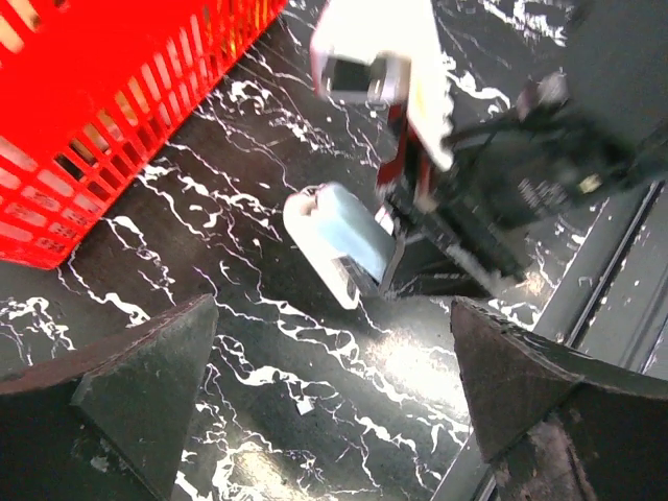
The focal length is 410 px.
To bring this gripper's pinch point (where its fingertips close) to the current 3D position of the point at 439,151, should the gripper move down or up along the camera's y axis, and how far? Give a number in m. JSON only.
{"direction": "up", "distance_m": 0.062}

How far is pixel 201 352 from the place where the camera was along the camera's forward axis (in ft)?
0.454

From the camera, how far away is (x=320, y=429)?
1.125 feet

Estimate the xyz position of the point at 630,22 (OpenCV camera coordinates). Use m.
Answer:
(0.068, -0.053, 0.093)

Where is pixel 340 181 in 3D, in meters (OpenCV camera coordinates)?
(0.005, -0.074, 0.412)

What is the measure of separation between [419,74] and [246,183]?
277 millimetres

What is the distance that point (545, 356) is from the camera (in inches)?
3.59

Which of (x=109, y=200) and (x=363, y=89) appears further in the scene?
(x=109, y=200)

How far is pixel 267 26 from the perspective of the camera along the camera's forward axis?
0.452 m

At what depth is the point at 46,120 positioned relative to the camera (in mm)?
251

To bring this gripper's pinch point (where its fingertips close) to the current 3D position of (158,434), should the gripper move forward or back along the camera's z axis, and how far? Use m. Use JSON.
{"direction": "back", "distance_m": 0.045}

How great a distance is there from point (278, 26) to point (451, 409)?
44.5cm

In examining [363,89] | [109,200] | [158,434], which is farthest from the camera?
[109,200]

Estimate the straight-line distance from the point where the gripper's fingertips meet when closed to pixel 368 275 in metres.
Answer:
0.136

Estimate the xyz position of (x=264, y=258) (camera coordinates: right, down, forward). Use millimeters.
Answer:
(-66, 4, 382)

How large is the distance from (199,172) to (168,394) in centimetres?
32.6

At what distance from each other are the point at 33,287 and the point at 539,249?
1.564 ft

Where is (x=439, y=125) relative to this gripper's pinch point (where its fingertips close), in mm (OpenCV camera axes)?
(46, -73, 20)

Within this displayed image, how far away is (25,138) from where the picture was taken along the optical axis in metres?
0.245

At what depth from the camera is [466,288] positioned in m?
0.240

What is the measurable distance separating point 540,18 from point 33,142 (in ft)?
1.833

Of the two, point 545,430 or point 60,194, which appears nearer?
point 545,430

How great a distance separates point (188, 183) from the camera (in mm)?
397

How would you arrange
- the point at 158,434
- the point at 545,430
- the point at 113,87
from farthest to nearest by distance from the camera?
the point at 113,87 → the point at 158,434 → the point at 545,430

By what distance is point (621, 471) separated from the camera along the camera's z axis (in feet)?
0.209

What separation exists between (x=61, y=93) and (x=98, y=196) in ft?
0.375

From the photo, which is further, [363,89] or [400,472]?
[400,472]
